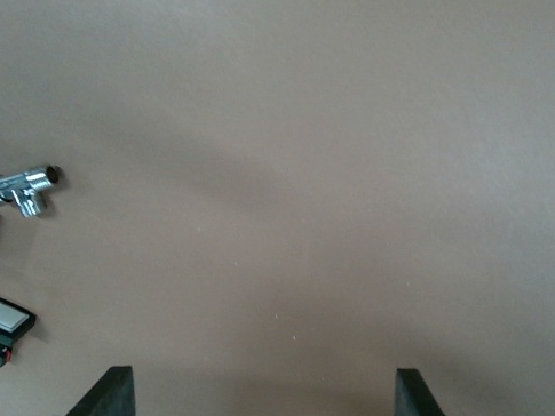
For my depth test, please say which of point (147,52) and point (24,393) is the farther object. Answer in JSON.
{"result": "point (24,393)"}
Give me the direct distance from point (493,338) to point (79,210). [cm] Answer in JSON.
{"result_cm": 37.3}
As seen in the photo, which lies farther from the camera: point (347,33) or point (79,210)? Answer in JSON.
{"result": "point (79,210)"}
Please report the distance between the lens and point (345,374). [cm] Answer in JSON.
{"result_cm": 39.4}
How far does point (340,58) sit from point (347,33) (cm)? Answer in JSON.
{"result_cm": 1.8}
